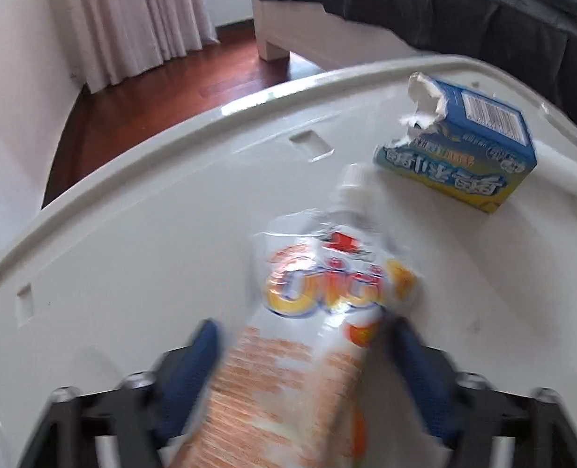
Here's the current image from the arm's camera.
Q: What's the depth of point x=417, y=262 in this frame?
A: About 12.5 cm.
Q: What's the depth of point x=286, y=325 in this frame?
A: About 8.1 cm.
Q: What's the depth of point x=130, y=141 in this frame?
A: About 91.3 cm.
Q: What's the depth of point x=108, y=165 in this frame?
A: About 17.9 cm.
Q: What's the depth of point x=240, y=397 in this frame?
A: About 7.3 cm.
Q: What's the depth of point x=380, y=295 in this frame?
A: About 8.6 cm.
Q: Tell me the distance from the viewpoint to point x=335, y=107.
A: About 20.5 cm.
